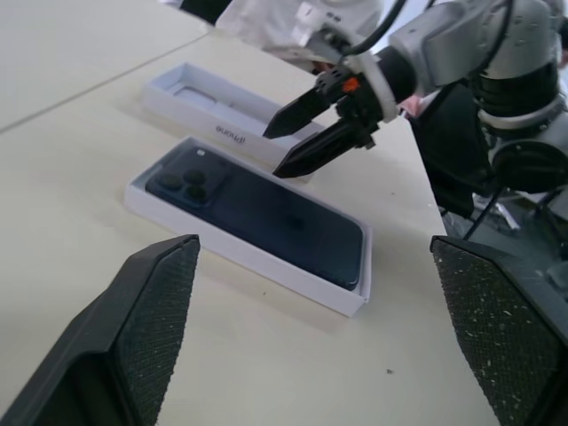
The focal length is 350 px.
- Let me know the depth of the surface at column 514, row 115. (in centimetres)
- 30.0 cm
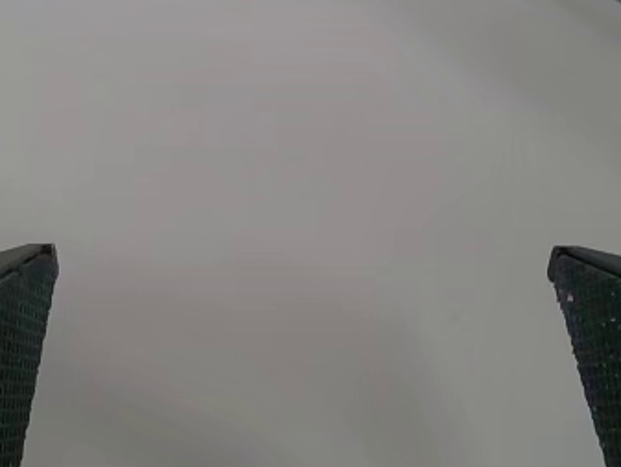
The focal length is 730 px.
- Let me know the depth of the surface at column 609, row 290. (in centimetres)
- 9.3 cm
